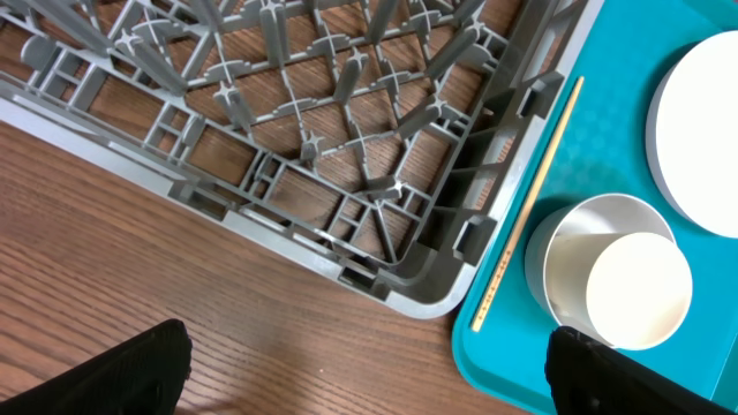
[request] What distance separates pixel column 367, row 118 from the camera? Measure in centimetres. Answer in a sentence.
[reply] From the lens, pixel column 367, row 118 is about 30.0 centimetres away.
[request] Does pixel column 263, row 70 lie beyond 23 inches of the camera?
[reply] No
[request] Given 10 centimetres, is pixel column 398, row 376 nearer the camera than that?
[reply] No
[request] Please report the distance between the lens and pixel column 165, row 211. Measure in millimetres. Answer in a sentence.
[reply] The distance between the lens and pixel column 165, row 211 is 276 millimetres.
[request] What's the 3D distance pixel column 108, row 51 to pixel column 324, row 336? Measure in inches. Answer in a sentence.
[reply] A straight line from pixel column 108, row 51 to pixel column 324, row 336 would be 10.0 inches long.
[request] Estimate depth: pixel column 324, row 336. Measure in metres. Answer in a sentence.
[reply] From where the picture was taken, pixel column 324, row 336 is about 0.298 metres away.
